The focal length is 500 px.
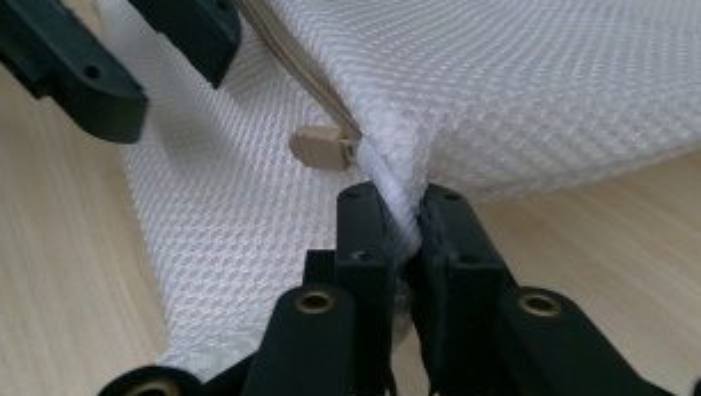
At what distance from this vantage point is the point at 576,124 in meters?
0.117

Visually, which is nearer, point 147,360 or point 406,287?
point 406,287

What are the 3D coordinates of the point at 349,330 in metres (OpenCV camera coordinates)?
(0.000, 0.016, 0.062)

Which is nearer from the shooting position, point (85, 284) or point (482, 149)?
point (482, 149)

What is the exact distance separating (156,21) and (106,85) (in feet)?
0.216

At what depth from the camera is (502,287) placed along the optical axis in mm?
70

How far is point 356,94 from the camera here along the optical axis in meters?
0.106

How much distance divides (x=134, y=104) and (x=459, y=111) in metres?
0.074

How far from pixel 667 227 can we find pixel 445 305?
0.464ft

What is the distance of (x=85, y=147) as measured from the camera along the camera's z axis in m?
0.227

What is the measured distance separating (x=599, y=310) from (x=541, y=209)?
40mm

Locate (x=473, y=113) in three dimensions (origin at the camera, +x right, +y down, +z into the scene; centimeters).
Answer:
(2.5, -1.7, 10.1)

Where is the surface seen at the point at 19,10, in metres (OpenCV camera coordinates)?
(-0.076, -0.043, 0.112)

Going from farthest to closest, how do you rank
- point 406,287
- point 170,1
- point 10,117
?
point 10,117 → point 170,1 → point 406,287

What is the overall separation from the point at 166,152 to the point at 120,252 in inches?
1.84

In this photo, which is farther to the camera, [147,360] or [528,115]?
[147,360]

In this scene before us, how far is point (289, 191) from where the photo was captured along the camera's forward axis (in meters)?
0.138

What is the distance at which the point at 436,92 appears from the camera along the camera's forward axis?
0.105 meters

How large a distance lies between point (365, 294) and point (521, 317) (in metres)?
0.021

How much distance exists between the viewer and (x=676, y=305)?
0.519ft

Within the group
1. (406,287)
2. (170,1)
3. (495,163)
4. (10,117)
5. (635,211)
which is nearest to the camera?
(406,287)

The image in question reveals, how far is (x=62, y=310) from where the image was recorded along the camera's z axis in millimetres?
181

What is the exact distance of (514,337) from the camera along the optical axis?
0.062 m
